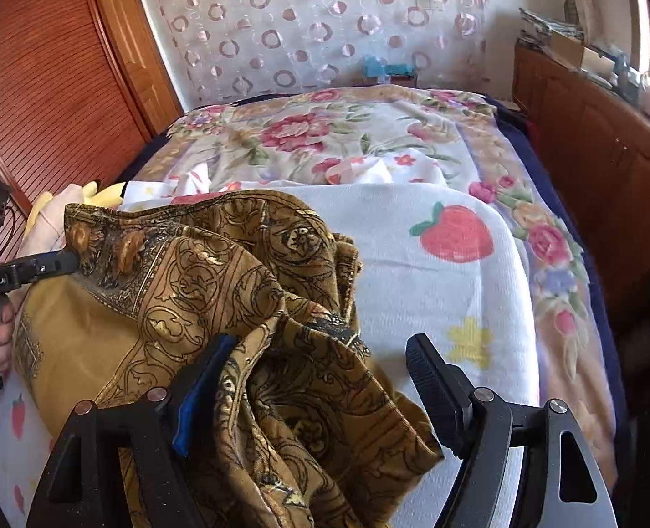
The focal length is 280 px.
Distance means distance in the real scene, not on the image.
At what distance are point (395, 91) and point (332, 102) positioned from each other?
28.8 cm

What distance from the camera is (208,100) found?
5.930 feet

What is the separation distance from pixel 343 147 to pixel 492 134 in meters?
0.544

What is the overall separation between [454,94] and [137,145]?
1.443m

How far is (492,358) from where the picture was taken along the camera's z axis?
18.5 centimetres

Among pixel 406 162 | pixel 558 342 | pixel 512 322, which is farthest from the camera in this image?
pixel 406 162

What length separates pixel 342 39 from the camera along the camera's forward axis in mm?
1384

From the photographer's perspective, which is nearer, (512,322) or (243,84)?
(512,322)

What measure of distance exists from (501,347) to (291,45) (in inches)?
77.54

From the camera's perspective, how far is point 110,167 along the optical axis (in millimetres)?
882

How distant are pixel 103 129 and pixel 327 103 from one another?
0.967 m

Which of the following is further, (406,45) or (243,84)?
(243,84)

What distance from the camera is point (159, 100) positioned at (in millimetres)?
1582

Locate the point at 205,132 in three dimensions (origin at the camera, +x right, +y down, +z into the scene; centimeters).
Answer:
(-53.0, -59.2, 109.9)

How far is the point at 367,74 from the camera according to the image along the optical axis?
1447mm

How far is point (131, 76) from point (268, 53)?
0.982 metres

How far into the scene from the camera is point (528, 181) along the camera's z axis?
666 millimetres

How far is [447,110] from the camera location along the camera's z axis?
93.2 centimetres

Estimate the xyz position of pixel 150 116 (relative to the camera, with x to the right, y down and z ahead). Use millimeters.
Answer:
(-830, -712, 1041)

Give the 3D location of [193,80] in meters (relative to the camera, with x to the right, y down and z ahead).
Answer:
(-0.982, -1.394, 1.665)

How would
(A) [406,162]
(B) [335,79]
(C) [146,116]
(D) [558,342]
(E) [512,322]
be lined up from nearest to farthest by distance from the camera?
(E) [512,322] → (D) [558,342] → (A) [406,162] → (C) [146,116] → (B) [335,79]

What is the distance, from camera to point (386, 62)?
1.461 meters

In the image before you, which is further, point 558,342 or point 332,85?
point 332,85
